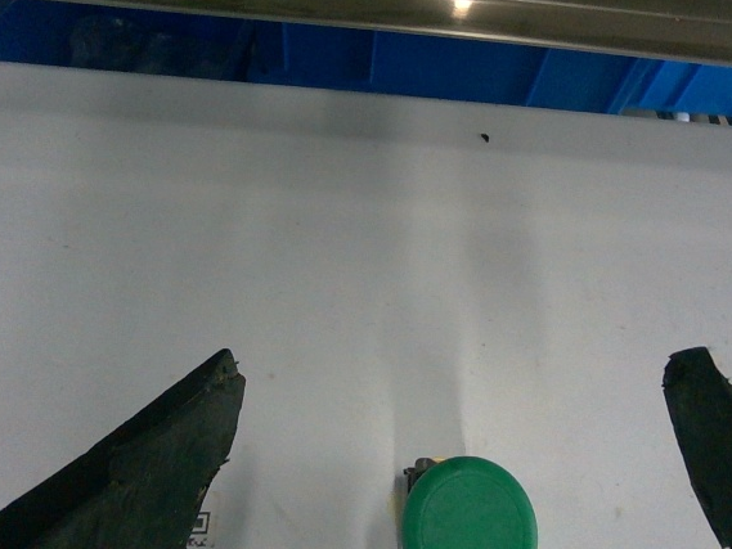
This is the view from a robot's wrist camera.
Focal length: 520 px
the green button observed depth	13.6 centimeters.
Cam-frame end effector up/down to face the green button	Down.
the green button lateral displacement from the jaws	0.6 centimeters to the right.
